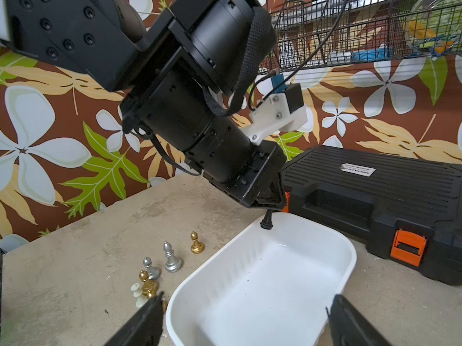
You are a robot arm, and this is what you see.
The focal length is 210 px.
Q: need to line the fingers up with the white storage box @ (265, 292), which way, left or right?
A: right
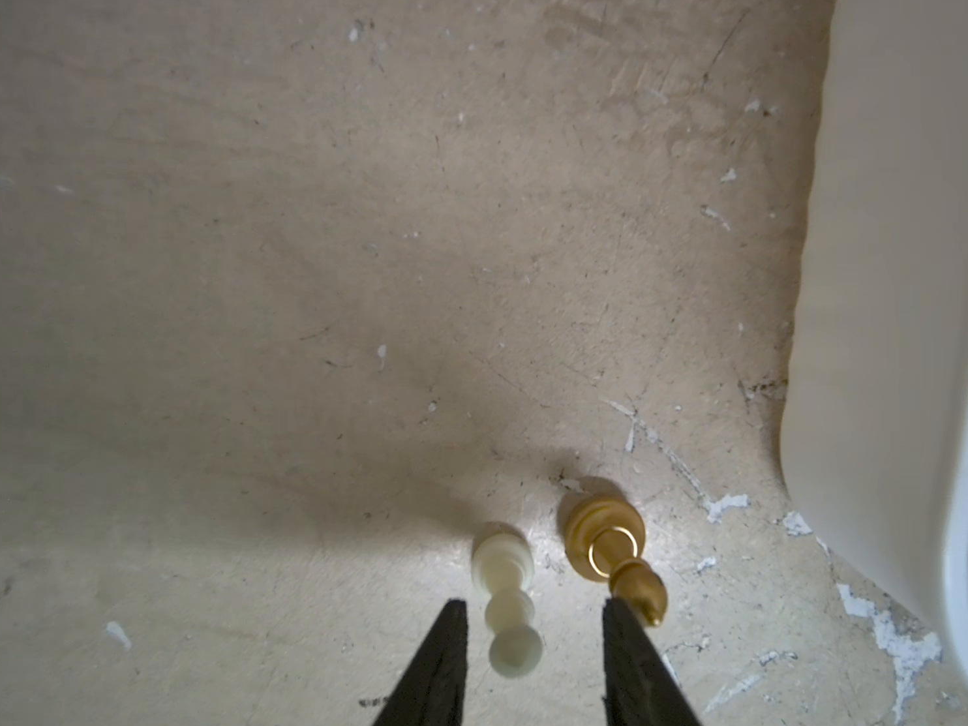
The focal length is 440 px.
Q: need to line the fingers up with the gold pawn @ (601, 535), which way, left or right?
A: right
